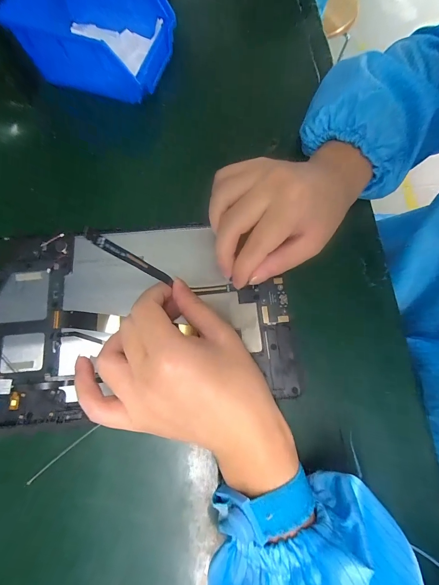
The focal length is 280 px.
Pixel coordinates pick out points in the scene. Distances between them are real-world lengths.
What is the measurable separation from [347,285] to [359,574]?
0.657 feet

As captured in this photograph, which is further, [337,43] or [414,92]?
[337,43]

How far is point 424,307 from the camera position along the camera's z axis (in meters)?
0.272

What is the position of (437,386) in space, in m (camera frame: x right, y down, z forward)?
(0.170, 0.072, 0.238)

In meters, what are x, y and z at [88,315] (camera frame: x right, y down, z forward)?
(-0.107, 0.017, 0.226)

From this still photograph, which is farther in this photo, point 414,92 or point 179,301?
point 414,92

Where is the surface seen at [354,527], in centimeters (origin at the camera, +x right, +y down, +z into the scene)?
(7.4, 12.9, 17.4)

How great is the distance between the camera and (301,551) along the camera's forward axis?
0.529 ft

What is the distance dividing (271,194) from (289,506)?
0.190m

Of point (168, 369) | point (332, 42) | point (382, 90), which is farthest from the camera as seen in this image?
point (332, 42)

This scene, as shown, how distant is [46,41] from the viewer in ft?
0.794

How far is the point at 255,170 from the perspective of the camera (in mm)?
209

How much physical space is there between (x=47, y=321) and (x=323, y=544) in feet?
0.745

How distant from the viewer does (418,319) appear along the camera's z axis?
276 millimetres

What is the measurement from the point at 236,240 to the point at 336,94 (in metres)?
0.163

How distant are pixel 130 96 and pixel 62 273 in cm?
20.3

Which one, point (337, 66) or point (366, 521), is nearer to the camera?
point (366, 521)

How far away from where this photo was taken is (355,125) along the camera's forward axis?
0.235m

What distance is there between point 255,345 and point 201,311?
0.057 m

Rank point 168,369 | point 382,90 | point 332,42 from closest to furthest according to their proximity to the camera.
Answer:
point 168,369, point 382,90, point 332,42

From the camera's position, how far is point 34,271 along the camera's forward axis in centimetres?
23.0

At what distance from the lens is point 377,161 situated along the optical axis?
0.232m

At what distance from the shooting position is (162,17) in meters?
0.279
